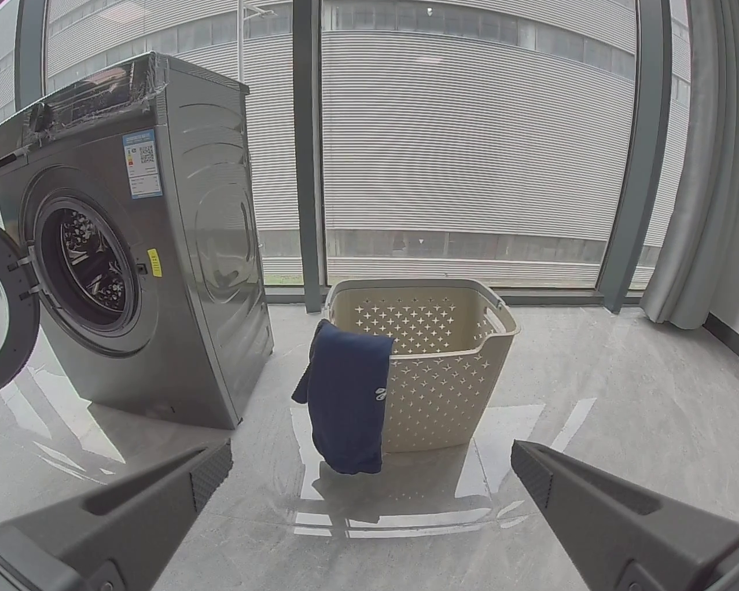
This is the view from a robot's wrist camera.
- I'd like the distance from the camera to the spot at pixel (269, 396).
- 838 mm
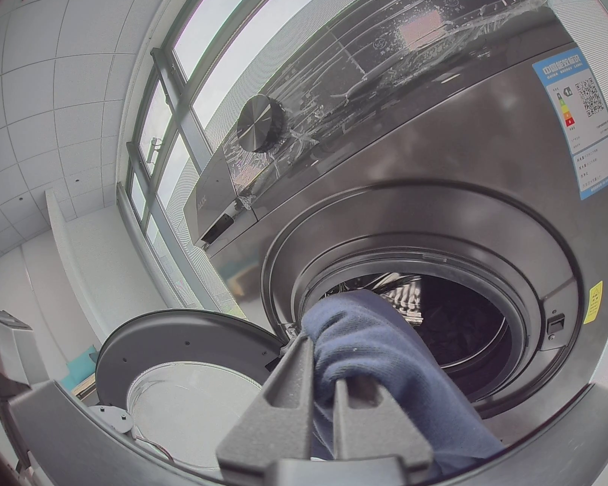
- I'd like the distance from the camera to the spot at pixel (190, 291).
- 2463 mm
